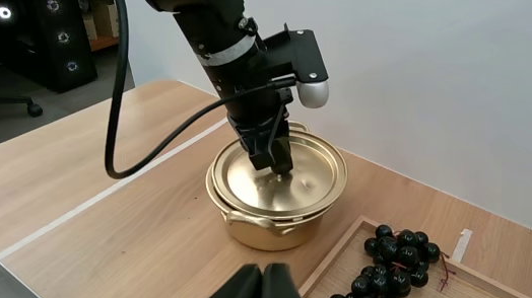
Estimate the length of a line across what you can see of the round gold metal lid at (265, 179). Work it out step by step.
True size ≈ 16.6 cm
Edges: (215, 188), (345, 165)
Apparent size = √((345 − 215)² + (188 − 165)²) = 132 px
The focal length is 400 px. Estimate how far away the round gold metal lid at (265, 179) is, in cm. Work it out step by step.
Depth = focal length × true size / apparent size = 400 × 16.6 / 132 = 50.3 cm
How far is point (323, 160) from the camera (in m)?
0.53
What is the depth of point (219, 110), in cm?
74.8
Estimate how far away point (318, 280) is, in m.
0.44
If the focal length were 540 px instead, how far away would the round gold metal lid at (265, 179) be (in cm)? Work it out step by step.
Depth = focal length × true size / apparent size = 540 × 16.6 / 132 = 67.9 cm
